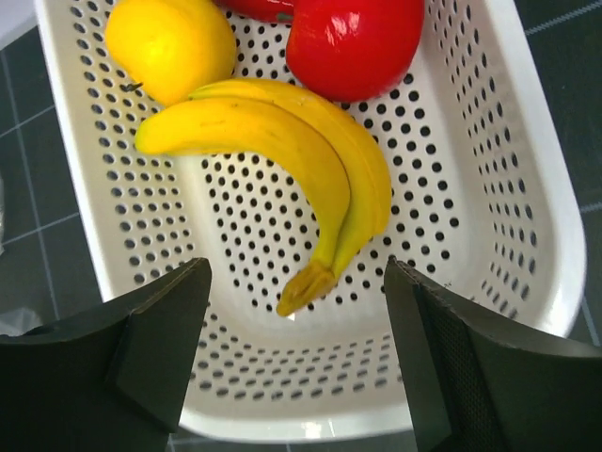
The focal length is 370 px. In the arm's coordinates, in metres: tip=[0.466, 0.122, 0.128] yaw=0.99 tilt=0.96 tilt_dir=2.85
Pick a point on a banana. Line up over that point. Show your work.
Banana: at (224, 124)
Where the gripper would land: (338, 260)
Offset right in the image ≈ -0.056 m
Offset up in the image ≈ 0.074 m
Image right, in the arm's axes = (cos(yaw), sin(yaw)) = (cos(0.99), sin(0.99)) = (0.549, 0.836)
Image up, in the arm's axes = (-sin(yaw), cos(yaw)) = (-0.836, 0.549)
Move = offset right × image right + offset up × image up = -0.056 × (0.549, 0.836) + 0.074 × (-0.836, 0.549) = (-0.093, -0.006) m
Goal = tip + move = (0.466, 0.122) + (-0.093, -0.006) = (0.373, 0.116) m
Distance to move = √((-0.093)² + (-0.006)²) = 0.093 m
Already lined up (within 0.02 m)? 0.093 ≥ 0.02, so no
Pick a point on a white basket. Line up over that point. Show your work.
White basket: at (485, 220)
Where the gripper would land: (338, 260)
Offset right in the image ≈ 0.078 m
Offset up in the image ≈ 0.024 m
Image right, in the arm's axes = (cos(yaw), sin(yaw)) = (cos(0.99), sin(0.99)) = (0.549, 0.836)
Image up, in the arm's axes = (-sin(yaw), cos(yaw)) = (-0.836, 0.549)
Move = offset right × image right + offset up × image up = 0.078 × (0.549, 0.836) + 0.024 × (-0.836, 0.549) = (0.023, 0.078) m
Goal = tip + move = (0.466, 0.122) + (0.023, 0.078) = (0.489, 0.200) m
Distance to move = √(0.023² + 0.078²) = 0.081 m
Already lined up (within 0.02 m)? 0.081 ≥ 0.02, so no
